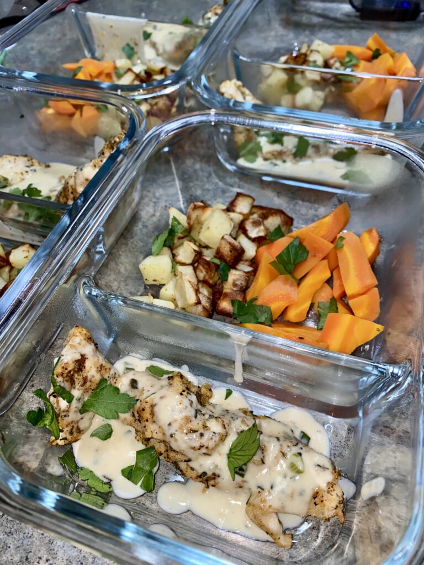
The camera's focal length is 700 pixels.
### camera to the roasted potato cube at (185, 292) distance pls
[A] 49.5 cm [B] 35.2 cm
B

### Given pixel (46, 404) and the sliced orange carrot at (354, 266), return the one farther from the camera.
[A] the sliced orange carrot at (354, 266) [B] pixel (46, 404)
A

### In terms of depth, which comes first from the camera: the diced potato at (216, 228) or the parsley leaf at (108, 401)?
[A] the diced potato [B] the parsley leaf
B

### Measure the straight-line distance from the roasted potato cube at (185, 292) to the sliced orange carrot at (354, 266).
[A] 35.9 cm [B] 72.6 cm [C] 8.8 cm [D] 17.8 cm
C

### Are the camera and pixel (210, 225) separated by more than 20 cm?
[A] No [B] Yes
B

